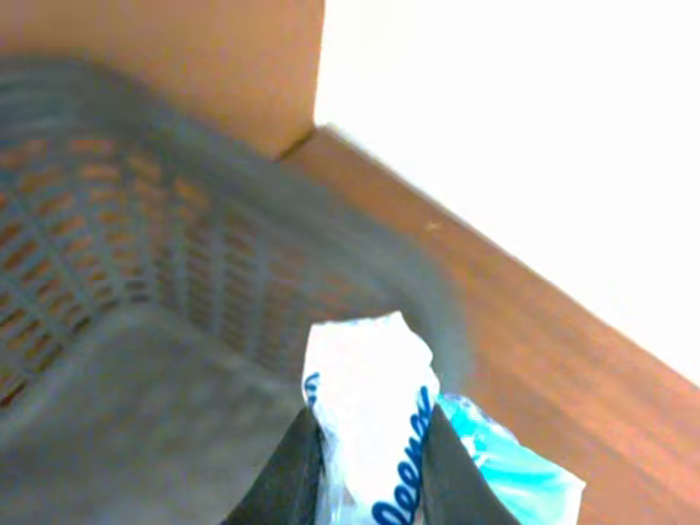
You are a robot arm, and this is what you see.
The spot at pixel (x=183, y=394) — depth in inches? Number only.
17.2
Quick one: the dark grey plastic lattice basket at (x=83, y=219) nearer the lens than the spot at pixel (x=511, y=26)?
yes
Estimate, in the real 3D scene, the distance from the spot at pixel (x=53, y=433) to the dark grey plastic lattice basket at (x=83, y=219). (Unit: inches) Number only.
7.4
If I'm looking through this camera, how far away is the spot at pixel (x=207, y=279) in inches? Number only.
14.9
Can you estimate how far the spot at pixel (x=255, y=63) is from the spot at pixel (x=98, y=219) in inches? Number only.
9.3
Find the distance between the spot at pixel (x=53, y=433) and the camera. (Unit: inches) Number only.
15.9
